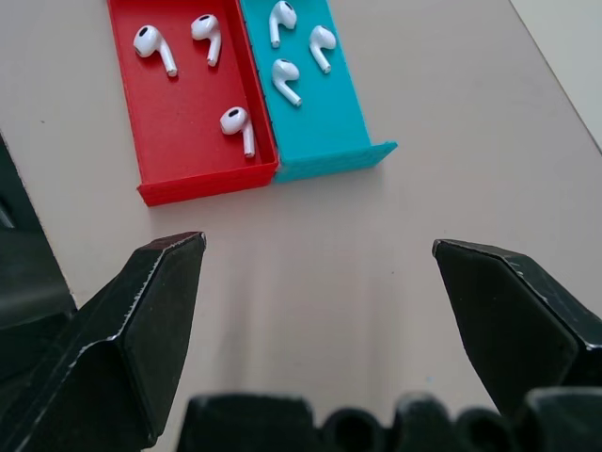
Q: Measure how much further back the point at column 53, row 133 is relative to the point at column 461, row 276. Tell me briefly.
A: Roughly 0.115 meters.
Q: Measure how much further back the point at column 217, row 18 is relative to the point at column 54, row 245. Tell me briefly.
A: Roughly 0.050 meters.
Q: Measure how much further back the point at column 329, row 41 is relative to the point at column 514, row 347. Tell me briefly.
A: Roughly 0.180 meters.
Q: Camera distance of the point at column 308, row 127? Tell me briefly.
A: Estimated at 0.239 meters.
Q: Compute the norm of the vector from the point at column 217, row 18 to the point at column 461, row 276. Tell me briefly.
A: About 0.231 meters.
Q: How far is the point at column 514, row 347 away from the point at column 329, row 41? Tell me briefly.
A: Estimated: 0.233 meters.
